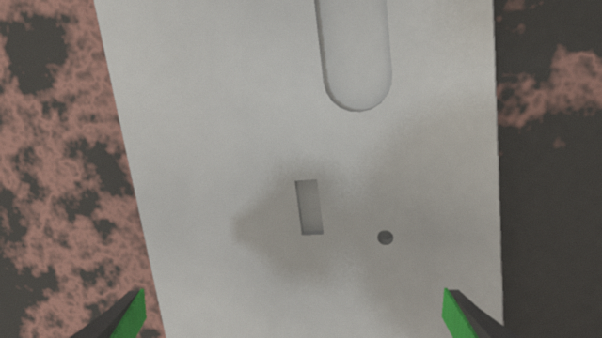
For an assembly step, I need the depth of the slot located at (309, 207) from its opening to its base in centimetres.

~0.3cm

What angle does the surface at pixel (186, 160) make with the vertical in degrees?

~90°

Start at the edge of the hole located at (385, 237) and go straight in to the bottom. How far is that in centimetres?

~0.5cm

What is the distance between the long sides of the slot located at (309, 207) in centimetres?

~0.8cm

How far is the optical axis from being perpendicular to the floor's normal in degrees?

~71°

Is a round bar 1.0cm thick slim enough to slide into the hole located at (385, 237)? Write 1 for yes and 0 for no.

0

